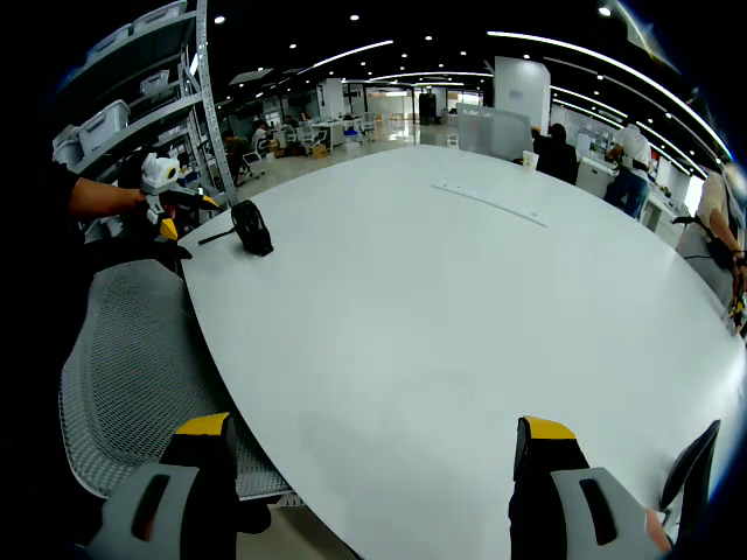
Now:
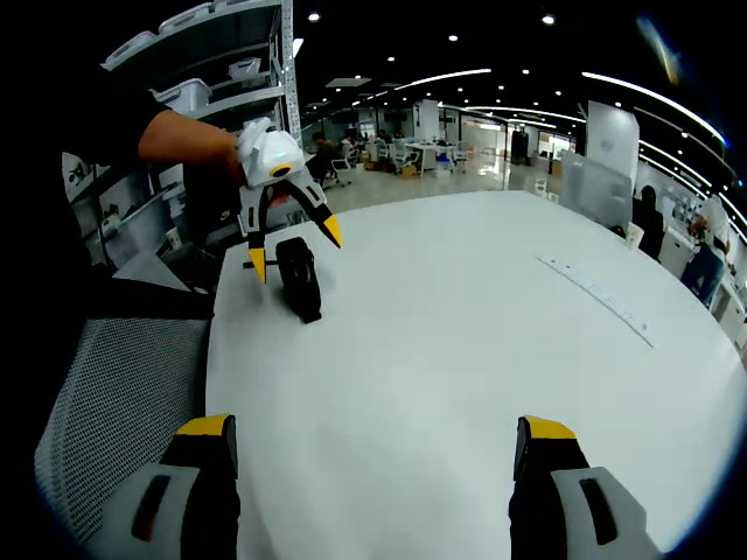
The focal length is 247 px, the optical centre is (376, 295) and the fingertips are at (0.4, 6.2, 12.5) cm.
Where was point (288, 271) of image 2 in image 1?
[246, 224]
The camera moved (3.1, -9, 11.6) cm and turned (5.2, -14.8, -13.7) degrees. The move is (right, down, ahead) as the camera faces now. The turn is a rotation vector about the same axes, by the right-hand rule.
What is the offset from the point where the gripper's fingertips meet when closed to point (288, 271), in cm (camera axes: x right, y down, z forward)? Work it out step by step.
Match in image 1: (246, 224)
Lens distortion: too large to triangulate
Depth ≈ 31.9 cm
Right of the camera ≈ -11.9 cm
Down from the camera ≈ -3.4 cm
Offset = (right, down, depth) − fingertips = (-11.9, -3.4, 31.9) − (0.4, 6.2, 12.5) = (-12.3, -9.6, 19.4) cm
Between the fingers? no
